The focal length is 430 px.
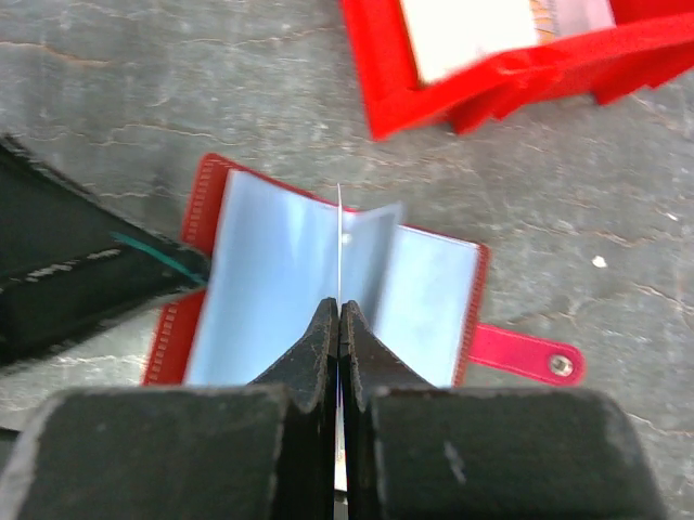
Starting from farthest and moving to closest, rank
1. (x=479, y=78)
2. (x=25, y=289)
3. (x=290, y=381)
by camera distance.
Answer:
(x=479, y=78) → (x=25, y=289) → (x=290, y=381)

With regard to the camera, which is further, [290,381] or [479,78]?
[479,78]

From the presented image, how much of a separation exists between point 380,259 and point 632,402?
170 mm

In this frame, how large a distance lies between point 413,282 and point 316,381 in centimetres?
14.4

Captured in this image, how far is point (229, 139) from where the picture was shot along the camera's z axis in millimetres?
218

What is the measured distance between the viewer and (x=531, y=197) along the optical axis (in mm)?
238

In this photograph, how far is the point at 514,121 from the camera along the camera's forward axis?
23.9 cm

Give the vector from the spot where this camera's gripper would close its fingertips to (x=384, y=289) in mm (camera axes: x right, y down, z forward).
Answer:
(22, -3, 65)

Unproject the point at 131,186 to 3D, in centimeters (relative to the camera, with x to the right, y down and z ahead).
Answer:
(-10.7, -3.7, 21.1)

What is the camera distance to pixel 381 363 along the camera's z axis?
91mm

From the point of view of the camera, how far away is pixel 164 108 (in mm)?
215

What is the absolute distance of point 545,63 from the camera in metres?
0.157

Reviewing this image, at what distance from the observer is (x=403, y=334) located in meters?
0.215

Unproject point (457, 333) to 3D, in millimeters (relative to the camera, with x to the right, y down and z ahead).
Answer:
(58, 37, 220)

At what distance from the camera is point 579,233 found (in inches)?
9.49

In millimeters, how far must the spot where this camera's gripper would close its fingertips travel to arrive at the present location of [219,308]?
67

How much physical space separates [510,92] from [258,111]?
0.406 feet

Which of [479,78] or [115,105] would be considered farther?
[115,105]

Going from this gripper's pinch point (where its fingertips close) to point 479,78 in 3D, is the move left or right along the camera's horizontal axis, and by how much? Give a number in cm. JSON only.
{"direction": "right", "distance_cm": 5.4}

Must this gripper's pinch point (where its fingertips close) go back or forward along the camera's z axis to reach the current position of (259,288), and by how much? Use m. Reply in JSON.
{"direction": "forward", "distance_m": 0.048}

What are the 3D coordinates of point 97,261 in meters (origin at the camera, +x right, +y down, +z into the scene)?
(-0.082, 0.000, 0.140)

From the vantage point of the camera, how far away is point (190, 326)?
18.9 centimetres

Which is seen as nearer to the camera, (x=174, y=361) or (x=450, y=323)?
(x=174, y=361)

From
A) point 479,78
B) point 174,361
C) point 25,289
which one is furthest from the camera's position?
point 174,361

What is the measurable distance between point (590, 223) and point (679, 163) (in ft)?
0.232

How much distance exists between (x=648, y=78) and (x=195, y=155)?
0.231 m
